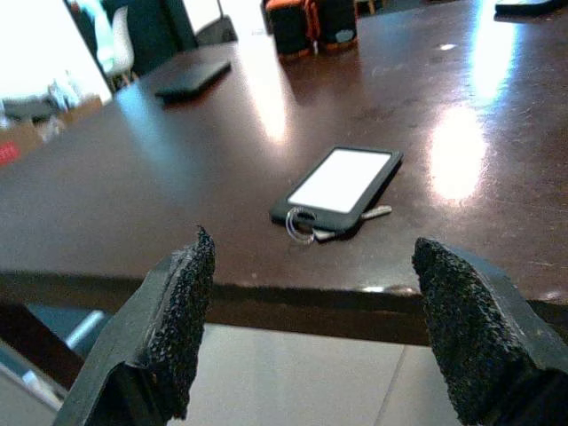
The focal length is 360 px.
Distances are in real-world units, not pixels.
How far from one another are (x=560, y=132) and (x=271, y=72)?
1.555 ft

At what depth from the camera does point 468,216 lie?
7.96 inches

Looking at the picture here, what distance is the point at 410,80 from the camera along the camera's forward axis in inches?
16.36

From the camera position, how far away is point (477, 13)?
0.592 m

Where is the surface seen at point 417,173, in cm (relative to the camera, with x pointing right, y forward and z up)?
(9.6, 25.2, 2.5)

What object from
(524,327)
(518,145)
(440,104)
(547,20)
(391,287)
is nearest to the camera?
(524,327)

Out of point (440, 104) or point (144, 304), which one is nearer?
point (144, 304)

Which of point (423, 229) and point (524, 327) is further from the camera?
point (423, 229)

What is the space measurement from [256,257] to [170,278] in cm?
13.6

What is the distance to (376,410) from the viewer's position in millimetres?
788

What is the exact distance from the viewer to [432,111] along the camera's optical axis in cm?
33.0

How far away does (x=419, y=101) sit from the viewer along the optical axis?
0.357 meters

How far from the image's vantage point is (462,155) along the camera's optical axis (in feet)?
0.843

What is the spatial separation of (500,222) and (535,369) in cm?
14.8

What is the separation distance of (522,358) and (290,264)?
0.146 meters

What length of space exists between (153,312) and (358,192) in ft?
0.629

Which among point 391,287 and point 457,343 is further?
point 391,287

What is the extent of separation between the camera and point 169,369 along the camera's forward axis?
72 mm

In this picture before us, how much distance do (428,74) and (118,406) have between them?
1.465ft

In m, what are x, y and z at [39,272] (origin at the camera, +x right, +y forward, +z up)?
(-0.183, 0.271, -0.047)

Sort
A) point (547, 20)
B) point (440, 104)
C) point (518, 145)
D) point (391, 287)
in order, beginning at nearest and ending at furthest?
point (391, 287), point (518, 145), point (440, 104), point (547, 20)

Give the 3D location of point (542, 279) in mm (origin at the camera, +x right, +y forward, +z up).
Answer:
(113, 154, -30)

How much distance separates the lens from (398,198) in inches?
9.20
